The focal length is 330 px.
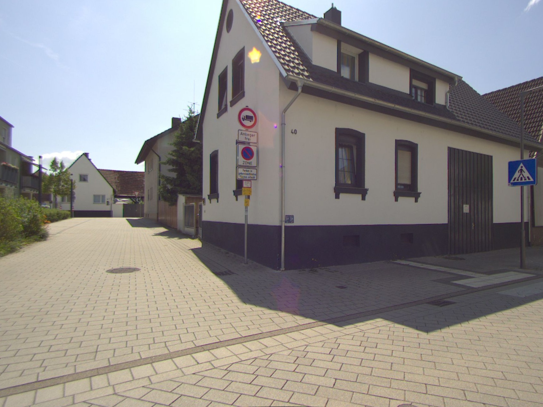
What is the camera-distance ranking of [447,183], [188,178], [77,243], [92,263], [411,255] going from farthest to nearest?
[188,178]
[77,243]
[447,183]
[411,255]
[92,263]

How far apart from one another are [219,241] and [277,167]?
499 centimetres

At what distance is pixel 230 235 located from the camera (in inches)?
449

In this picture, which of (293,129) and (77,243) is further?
(77,243)

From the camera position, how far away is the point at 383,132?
10640 millimetres

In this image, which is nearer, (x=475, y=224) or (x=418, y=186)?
(x=418, y=186)

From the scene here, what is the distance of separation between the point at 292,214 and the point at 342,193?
182cm

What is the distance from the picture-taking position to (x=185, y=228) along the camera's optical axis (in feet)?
59.7

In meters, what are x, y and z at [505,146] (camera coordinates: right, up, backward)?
(10.83, 2.57, -15.03)

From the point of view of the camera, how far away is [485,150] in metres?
14.1

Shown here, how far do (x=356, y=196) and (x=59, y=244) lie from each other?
11279 millimetres

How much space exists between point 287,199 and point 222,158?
461 cm

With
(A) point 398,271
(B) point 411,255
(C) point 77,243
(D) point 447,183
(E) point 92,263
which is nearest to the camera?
(A) point 398,271

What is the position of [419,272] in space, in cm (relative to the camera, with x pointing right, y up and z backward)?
(383, -171, -846)

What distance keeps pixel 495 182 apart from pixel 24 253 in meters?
18.2

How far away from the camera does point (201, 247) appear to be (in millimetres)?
12677

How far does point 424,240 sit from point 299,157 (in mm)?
5979

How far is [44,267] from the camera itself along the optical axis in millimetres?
8539

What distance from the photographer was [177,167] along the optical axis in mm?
20972

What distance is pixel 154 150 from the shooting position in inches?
1201

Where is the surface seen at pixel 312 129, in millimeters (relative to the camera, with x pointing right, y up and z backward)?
(1123, 1954, -9173)

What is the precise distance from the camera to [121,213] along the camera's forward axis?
169ft

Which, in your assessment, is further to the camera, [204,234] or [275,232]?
[204,234]
